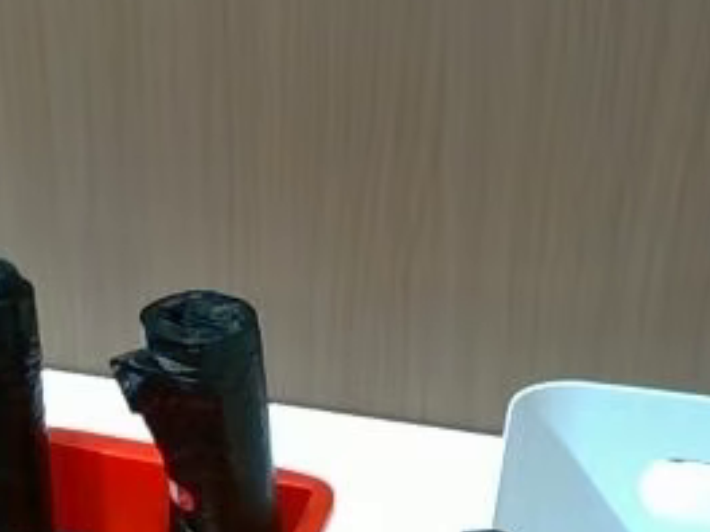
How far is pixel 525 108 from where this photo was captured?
22.46 inches

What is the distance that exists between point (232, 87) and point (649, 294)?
0.255 m

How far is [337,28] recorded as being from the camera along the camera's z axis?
571mm

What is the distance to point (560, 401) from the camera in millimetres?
457

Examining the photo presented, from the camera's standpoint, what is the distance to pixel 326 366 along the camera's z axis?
65.0 centimetres

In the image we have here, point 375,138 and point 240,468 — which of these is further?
point 375,138

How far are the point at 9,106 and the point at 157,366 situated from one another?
303 millimetres

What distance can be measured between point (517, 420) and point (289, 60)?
9.66 inches

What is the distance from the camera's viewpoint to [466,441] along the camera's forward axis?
0.636 meters

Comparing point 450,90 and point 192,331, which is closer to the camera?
point 192,331

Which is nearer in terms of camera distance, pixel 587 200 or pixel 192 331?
pixel 192 331

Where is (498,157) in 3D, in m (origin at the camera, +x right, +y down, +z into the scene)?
(0.076, -0.059, 0.583)

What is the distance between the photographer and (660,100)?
1.830 feet

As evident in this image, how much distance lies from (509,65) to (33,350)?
0.287 m

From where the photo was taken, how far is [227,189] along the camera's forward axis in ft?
2.025

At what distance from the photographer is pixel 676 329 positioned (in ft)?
1.974

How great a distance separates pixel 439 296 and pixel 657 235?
12.2 centimetres

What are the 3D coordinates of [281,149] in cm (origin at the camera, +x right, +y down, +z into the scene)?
(-4.3, -6.7, 60.2)

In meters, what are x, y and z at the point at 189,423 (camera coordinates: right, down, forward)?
(-0.062, 0.059, 0.391)

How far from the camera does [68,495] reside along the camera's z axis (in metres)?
0.485

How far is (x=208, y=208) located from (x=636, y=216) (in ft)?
0.780
